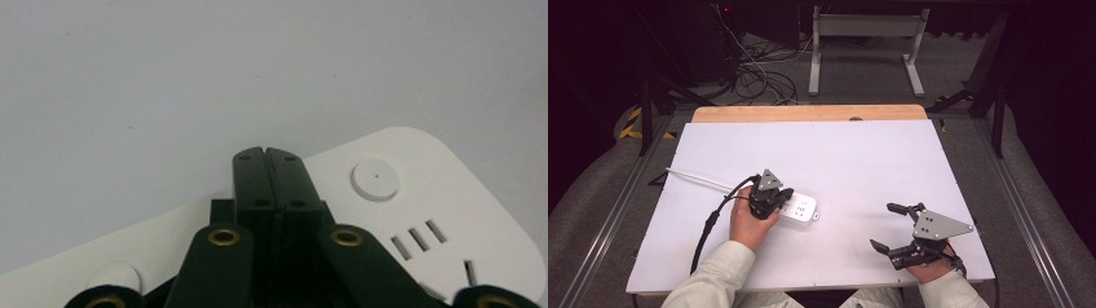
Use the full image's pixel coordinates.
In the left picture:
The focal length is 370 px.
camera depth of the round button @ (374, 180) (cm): 11.6
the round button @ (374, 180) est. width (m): 0.015
